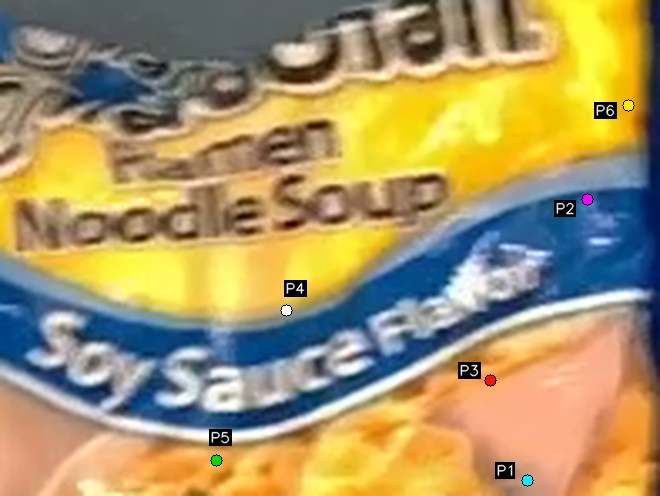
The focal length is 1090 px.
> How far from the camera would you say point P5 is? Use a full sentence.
Along the camera's viewing axis, point P5 is 6.4 in out.
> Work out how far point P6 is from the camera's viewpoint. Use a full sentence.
From the lens, point P6 is about 5.9 in away.
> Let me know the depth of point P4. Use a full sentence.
Looking through the camera, point P4 is about 6.4 in away.
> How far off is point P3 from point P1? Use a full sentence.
The direct distance between point P1 and point P3 works out to 0.6 in.
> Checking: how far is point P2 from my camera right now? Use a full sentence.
The depth at point P2 is 5.9 in.
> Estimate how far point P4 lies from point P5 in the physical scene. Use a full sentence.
Between point P5 and point P4, the distance is 1.0 in.
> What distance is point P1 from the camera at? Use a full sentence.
The z-distance from the camera to point P1 is 5.9 in.
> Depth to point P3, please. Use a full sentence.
The camera is separated from point P3 by 5.9 in.
